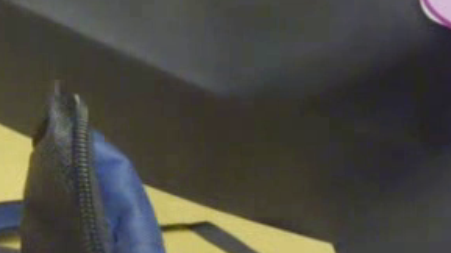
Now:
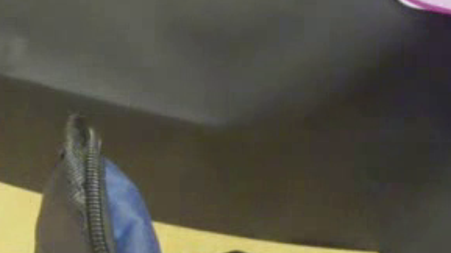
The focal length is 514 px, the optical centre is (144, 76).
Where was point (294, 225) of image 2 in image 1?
[262, 204]
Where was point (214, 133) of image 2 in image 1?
[210, 100]
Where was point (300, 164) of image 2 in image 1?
[283, 145]
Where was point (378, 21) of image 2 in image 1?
[397, 25]
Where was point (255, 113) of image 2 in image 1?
[255, 88]
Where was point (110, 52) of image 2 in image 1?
[124, 1]
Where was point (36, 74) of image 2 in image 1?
[41, 10]
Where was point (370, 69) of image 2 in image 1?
[376, 68]
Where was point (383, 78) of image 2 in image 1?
[385, 79]
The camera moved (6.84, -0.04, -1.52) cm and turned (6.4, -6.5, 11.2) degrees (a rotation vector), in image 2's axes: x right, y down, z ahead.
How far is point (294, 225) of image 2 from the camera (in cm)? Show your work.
Match in image 1: (262, 204)
Lens distortion: too large to triangulate
Estimated depth ≈ 59.6 cm
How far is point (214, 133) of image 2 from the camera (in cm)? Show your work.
Match in image 1: (210, 100)
Lens distortion: too large to triangulate
Estimated depth ≈ 56.2 cm
